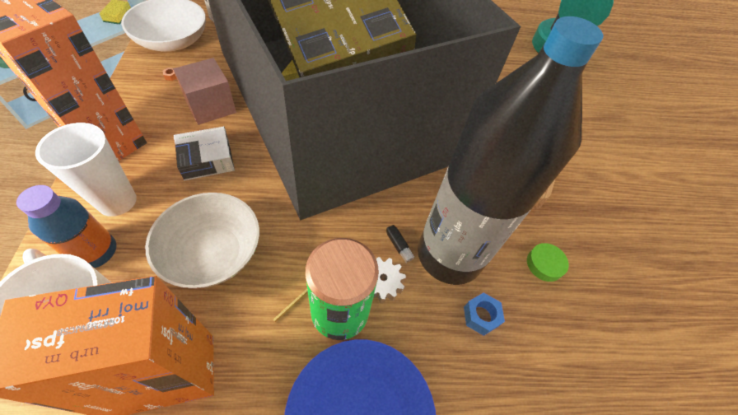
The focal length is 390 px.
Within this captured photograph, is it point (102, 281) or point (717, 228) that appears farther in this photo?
point (717, 228)

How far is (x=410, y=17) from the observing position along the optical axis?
57.7 cm

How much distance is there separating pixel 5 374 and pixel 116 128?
1.161 feet

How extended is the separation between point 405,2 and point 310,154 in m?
0.317

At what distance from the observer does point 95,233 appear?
426mm

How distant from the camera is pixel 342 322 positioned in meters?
0.372

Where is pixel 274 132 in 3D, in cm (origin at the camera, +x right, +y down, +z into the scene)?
(-11.0, -8.7, 45.5)

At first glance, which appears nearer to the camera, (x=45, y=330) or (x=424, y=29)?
(x=45, y=330)

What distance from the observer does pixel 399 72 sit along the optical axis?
379mm

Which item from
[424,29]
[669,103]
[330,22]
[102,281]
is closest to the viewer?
[102,281]

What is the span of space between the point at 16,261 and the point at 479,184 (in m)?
0.523

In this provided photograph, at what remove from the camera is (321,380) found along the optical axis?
1.304 feet

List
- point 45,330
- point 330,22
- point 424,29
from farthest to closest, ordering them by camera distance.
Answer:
point 424,29 > point 330,22 > point 45,330

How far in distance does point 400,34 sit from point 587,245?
1.221 feet

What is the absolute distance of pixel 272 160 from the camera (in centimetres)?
56.1

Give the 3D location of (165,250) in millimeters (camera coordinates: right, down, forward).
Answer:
(-237, 50, 453)

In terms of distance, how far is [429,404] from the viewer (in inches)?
15.23

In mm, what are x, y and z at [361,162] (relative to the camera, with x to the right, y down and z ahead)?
(-9, -54, 469)

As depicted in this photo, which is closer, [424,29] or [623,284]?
[623,284]

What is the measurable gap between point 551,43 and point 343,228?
12.97 inches

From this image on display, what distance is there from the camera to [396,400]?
1.308ft

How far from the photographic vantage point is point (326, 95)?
358 mm

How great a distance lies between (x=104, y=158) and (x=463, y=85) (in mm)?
405
